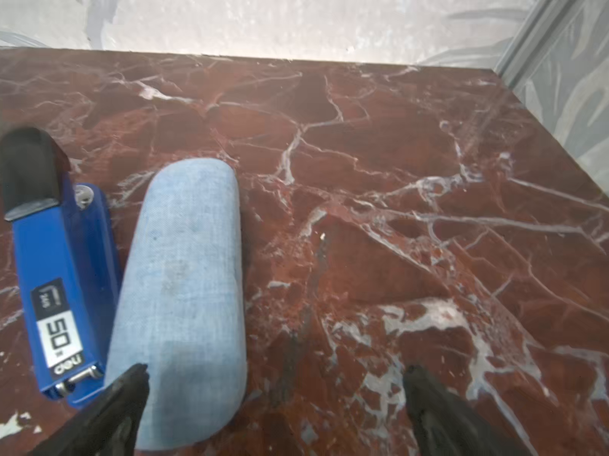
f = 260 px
Estimate how far the light blue case at (x=186, y=284) lies from point (x=196, y=352) in the physical scene. Answer: 3.1cm
Estimate how far the blue-and-black stapler at (x=59, y=276) lies from point (x=204, y=299) in the physical scene. Answer: 6.9cm
Estimate how far point (x=196, y=182) lies from point (x=231, y=295) in the physical scene. Answer: 7.7cm
